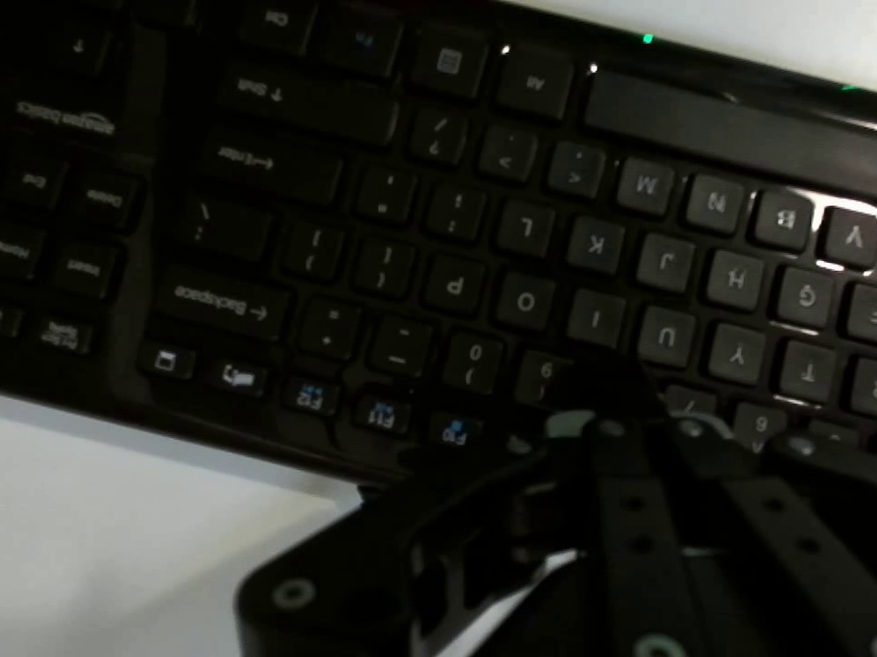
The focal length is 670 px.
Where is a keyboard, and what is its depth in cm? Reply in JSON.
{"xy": [291, 220], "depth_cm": 17.7}
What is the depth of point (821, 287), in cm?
17.5
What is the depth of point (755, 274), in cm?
17.5
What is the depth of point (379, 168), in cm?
17.7
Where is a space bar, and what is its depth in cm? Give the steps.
Pixel: (811, 151)
Edges: (783, 176), (797, 117)
Size in the image = sqrt((797 - 783)^2 + (176 - 117)^2) = 61 px
Physical size ≈ 1.7 cm
Depth = focal length * physical size / size in the image = 670 * 1.7 / 61 = 18.7 cm
